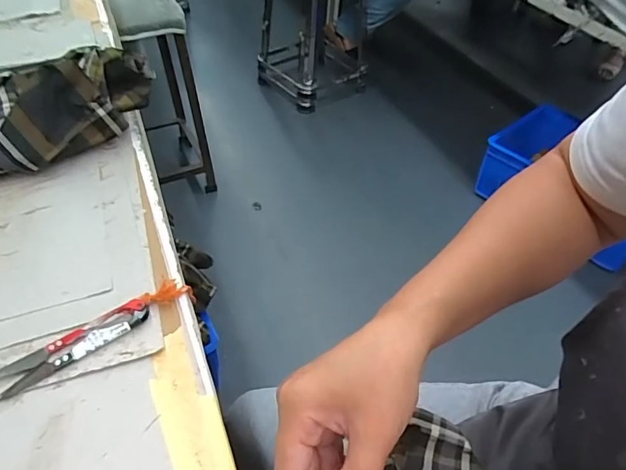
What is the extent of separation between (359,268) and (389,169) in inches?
16.24

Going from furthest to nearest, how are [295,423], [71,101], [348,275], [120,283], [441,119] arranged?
[441,119] → [348,275] → [71,101] → [120,283] → [295,423]

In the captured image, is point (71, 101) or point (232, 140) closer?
point (71, 101)

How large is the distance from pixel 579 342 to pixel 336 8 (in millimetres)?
1729

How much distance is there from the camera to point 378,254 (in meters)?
1.64

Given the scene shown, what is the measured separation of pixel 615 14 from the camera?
42.78 inches

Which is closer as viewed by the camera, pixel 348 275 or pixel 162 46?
pixel 162 46

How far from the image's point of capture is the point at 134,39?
1.11m

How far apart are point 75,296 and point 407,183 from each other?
60.40 inches

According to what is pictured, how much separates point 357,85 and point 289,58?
317 millimetres

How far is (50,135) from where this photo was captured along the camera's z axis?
1.402 ft

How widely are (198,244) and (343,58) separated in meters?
1.01

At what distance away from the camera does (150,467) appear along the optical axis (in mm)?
262

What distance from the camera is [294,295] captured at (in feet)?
4.77

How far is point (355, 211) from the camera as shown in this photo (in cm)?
168.3

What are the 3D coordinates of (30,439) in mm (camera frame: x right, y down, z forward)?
(-169, 123, 271)

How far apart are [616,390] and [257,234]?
4.314 ft

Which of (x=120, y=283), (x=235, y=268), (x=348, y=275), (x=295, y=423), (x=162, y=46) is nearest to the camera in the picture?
(x=295, y=423)

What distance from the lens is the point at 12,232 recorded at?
0.39m

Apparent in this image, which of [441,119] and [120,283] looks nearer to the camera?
[120,283]

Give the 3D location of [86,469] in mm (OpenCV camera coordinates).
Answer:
(-130, 135, 260)

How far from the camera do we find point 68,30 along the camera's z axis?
64.0cm

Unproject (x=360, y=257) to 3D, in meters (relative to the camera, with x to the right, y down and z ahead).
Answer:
(0.162, 0.078, 1.613)
